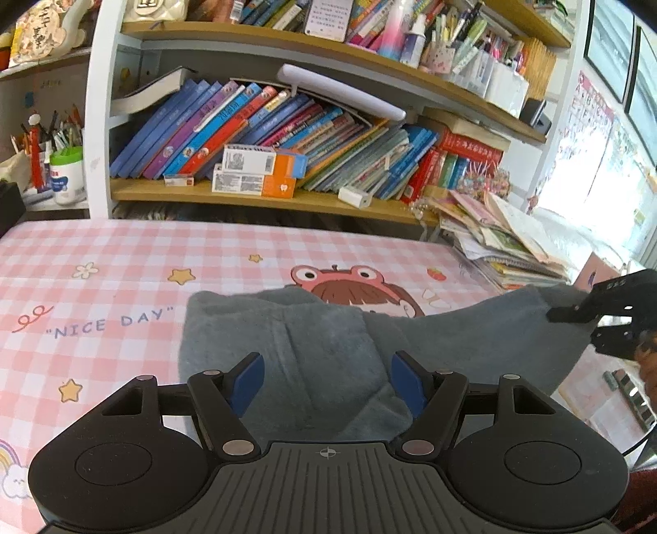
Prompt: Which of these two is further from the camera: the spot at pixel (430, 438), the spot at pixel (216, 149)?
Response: It's the spot at pixel (216, 149).

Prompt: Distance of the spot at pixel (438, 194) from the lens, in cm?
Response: About 73.0 cm from the camera.

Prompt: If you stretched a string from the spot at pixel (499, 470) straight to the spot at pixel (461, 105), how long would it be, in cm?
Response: Somewhere around 71.1 cm.

